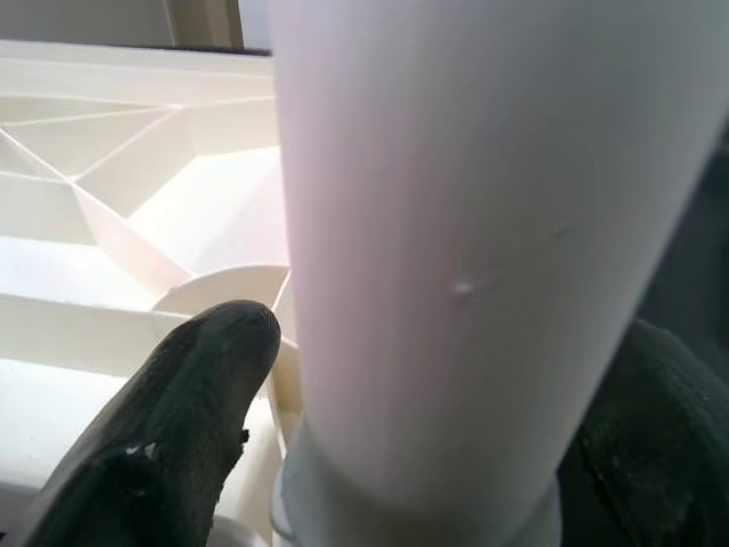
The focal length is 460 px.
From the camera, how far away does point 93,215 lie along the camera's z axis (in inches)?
8.19

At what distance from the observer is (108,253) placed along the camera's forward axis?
20.2cm

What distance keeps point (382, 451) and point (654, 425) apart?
0.127 feet

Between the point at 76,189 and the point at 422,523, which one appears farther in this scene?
the point at 76,189

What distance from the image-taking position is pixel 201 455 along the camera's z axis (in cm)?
6.4

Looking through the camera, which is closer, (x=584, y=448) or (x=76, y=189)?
(x=584, y=448)

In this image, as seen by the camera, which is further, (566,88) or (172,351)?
(172,351)

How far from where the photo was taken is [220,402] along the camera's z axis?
69 millimetres

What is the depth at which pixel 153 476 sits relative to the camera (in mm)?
57

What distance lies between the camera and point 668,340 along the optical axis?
7.2 cm

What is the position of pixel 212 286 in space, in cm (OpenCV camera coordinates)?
(-4.9, 0.6, 14.9)

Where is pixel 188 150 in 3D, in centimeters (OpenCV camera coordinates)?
(-10.8, -7.3, 28.6)

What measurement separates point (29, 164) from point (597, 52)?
272 mm

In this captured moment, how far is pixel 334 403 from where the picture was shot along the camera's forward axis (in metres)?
0.068

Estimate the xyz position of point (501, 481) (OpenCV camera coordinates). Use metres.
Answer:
(0.019, 0.030, 0.064)

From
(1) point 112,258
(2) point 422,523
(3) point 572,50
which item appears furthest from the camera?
(1) point 112,258

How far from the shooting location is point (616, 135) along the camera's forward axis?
4.9cm

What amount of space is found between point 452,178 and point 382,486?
0.142 ft

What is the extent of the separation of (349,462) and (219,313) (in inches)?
1.47

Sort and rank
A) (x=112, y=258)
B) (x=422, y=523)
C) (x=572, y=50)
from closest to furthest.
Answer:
(x=572, y=50) < (x=422, y=523) < (x=112, y=258)

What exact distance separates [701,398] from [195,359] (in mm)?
71

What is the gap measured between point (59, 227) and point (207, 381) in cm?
18.9

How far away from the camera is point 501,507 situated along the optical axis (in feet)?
0.219
